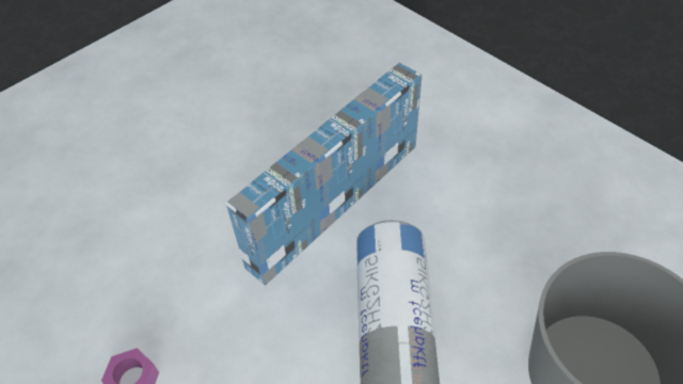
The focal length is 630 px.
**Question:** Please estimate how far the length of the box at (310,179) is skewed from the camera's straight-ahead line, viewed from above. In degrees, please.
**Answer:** 44°

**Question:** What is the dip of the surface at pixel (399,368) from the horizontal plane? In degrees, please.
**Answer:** 3°

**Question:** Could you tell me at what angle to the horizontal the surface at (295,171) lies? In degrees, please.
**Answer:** 1°

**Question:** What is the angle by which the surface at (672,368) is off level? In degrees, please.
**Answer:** 84°

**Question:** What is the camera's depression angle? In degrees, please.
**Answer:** 52°

